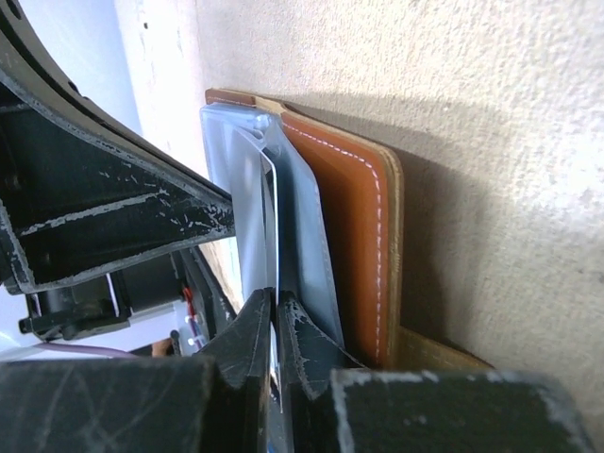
**How far does pixel x=211, y=116 lie from the point of view of this shot, in cm? Roughly is fine.**
18

**Is pixel x=154, y=410 nearer to the camera than pixel x=489, y=324, or the other way round?**
pixel x=154, y=410

**how far apart pixel x=218, y=311 and pixel x=211, y=116
Give it in cm. Roughly is fine.**
20

**If you stretched a string from pixel x=365, y=297 straight to pixel x=6, y=76, how long would it be, in cm? Roughly is fine.**
12

**closer one? pixel x=120, y=85 / pixel x=365, y=297**
pixel x=365, y=297

**How far into the scene is pixel x=6, y=76, counting from the camera, in cm? Roughly is fine.**
11

**what depth is pixel x=218, y=311 at
Give it in cm. Roughly is fine.**
34

